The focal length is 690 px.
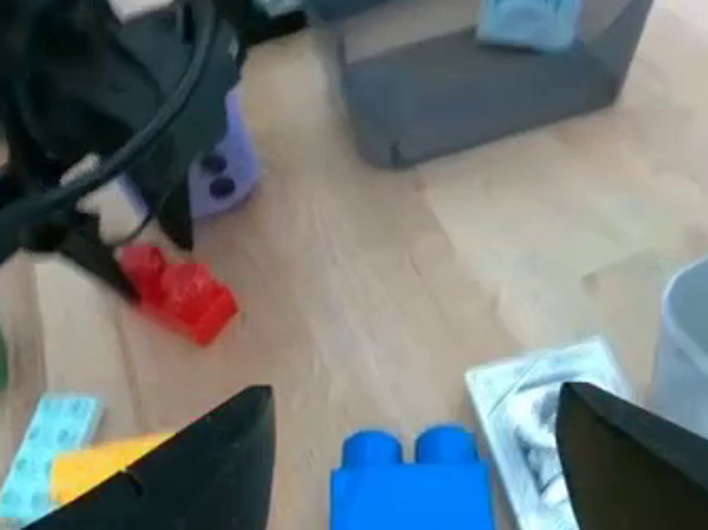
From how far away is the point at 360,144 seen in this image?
42.6 centimetres

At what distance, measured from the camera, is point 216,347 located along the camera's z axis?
36.3 cm

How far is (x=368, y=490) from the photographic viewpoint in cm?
26.9

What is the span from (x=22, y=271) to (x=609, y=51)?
37.9 centimetres

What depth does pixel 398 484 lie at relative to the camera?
0.270 meters

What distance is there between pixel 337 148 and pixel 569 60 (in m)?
0.151

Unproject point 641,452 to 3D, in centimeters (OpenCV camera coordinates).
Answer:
(3.3, 2.2, 7.9)

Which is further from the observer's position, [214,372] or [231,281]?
[231,281]

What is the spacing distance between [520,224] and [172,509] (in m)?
0.346

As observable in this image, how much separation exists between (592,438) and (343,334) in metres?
0.269

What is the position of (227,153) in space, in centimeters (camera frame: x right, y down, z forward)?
(-7.4, -6.5, 40.1)

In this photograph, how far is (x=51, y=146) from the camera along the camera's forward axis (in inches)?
10.71

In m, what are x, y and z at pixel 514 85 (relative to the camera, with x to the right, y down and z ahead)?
(0.094, -0.105, 0.404)

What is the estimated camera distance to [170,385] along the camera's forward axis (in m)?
0.351

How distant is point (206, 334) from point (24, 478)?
110 millimetres

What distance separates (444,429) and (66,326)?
0.750 ft

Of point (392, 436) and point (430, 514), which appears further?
point (392, 436)

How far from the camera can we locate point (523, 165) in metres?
0.418

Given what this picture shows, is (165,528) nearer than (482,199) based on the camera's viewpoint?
Yes

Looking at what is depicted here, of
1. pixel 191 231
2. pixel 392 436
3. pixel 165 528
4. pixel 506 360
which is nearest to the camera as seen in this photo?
pixel 165 528

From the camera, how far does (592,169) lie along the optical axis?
0.407 m

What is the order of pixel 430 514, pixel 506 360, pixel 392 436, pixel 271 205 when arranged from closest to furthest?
pixel 430 514, pixel 392 436, pixel 506 360, pixel 271 205

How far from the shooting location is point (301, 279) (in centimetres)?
38.4
